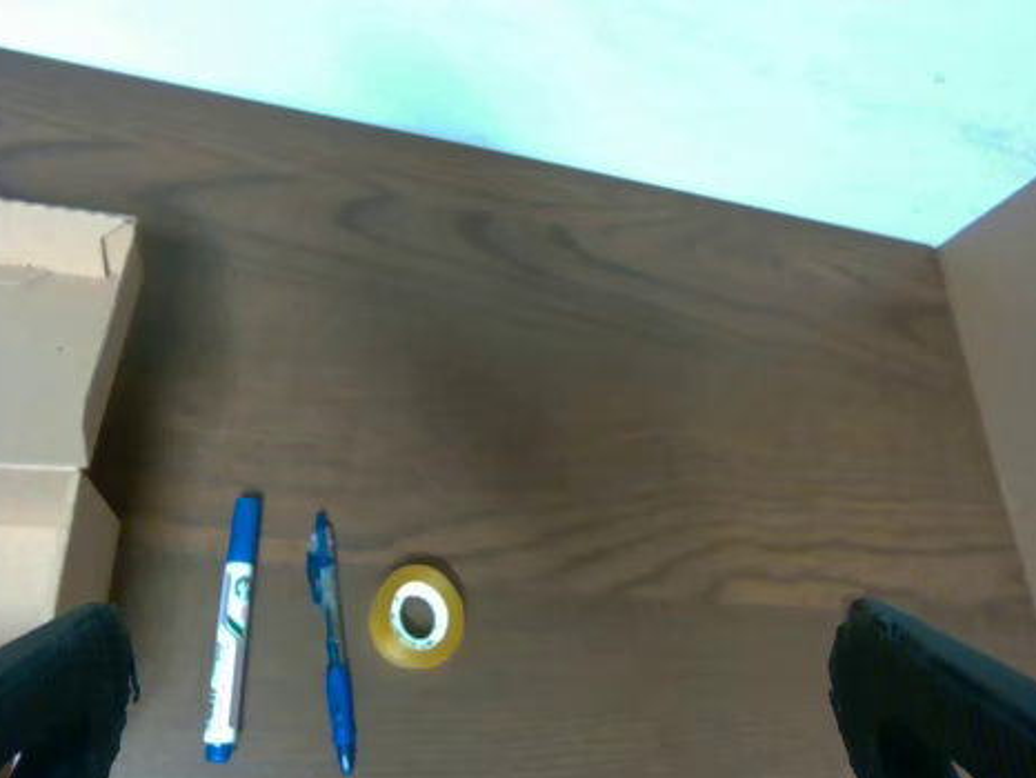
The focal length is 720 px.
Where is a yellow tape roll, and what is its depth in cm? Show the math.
Pixel: (416, 647)
Edges: (416, 565), (416, 667)
Apparent size = 667 - 565 = 102 px
Real size ≈ 5.7 cm
Depth = focal length * real size / apparent size = 720 * 5.7 / 102 = 40.2 cm
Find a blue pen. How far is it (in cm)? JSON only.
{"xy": [321, 565], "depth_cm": 42.7}
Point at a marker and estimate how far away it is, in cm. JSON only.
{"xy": [232, 621], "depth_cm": 39.5}
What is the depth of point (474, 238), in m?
0.556
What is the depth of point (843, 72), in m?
0.516
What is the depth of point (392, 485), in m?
0.461
